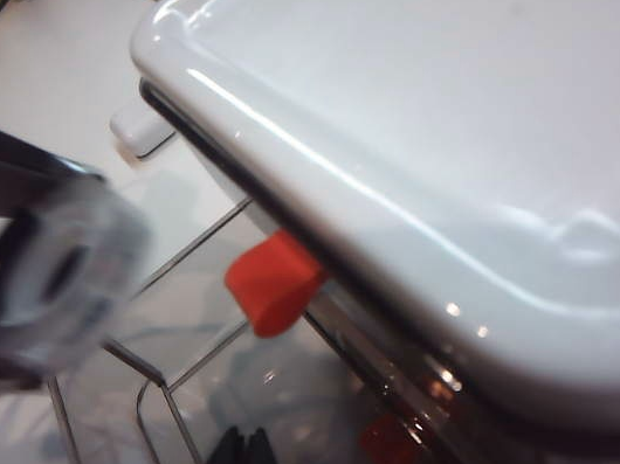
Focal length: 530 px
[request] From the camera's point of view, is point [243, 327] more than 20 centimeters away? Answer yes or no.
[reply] Yes
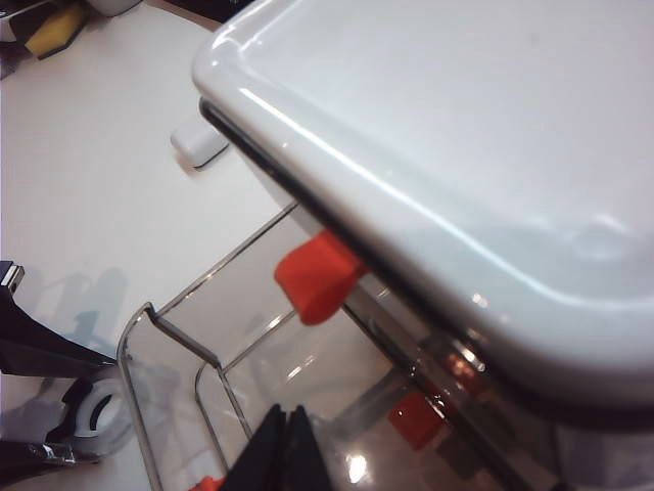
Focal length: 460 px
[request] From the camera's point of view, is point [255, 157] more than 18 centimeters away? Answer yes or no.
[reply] No
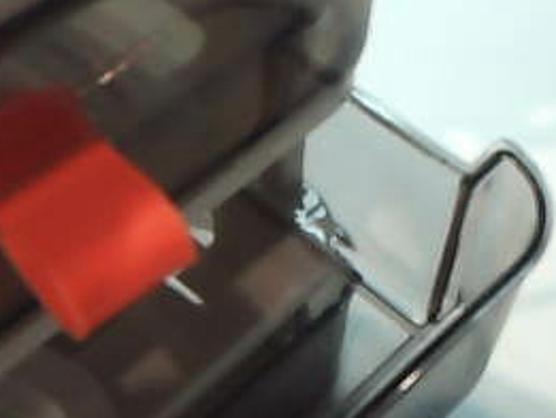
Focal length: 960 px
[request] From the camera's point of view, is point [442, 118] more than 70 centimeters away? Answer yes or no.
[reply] No
